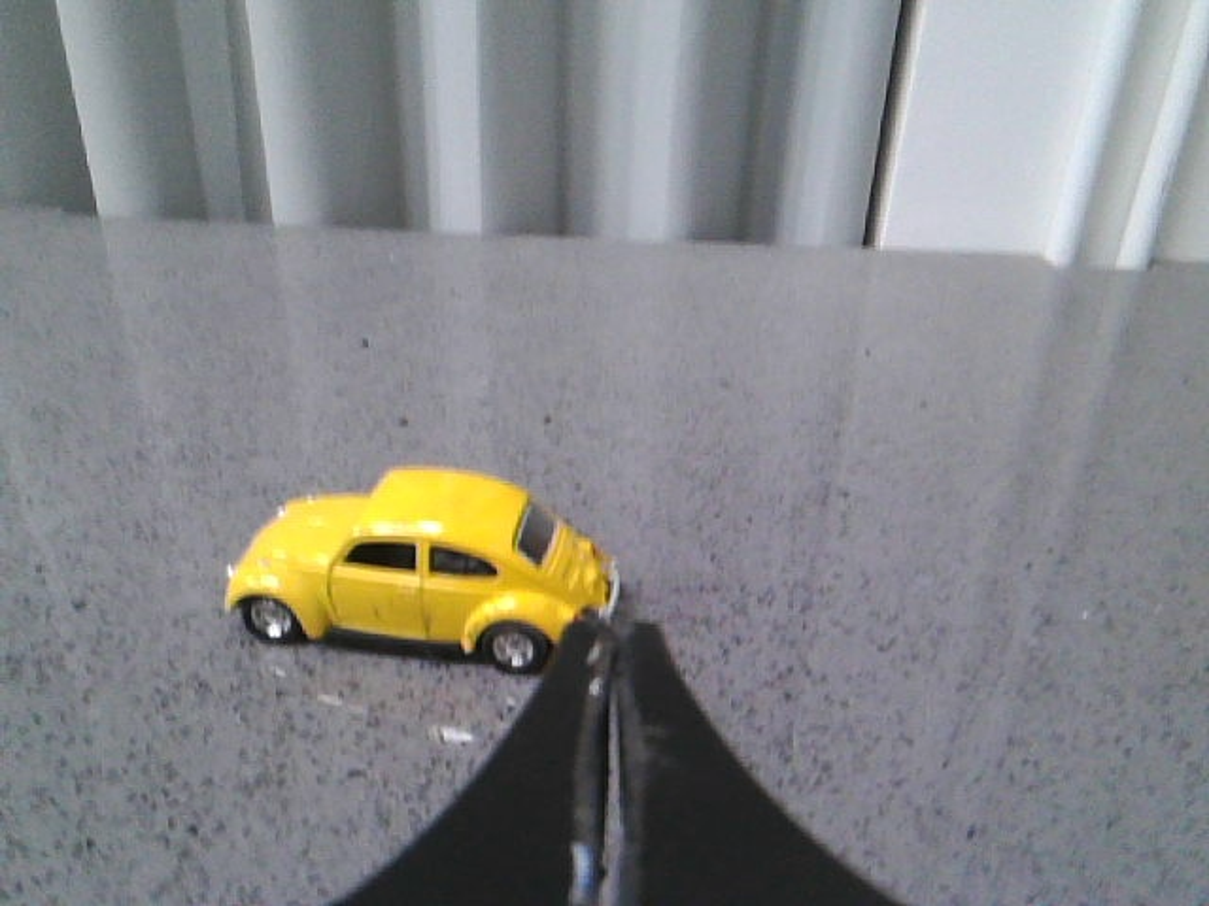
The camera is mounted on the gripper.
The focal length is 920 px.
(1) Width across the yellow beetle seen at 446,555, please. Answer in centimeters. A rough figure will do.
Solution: Roughly 5 cm.
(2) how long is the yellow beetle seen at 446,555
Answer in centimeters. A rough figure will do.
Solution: I make the yellow beetle seen at 446,555 about 11 cm.
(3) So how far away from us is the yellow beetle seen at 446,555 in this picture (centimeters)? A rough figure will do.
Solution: The yellow beetle seen at 446,555 sits about 25 cm away.
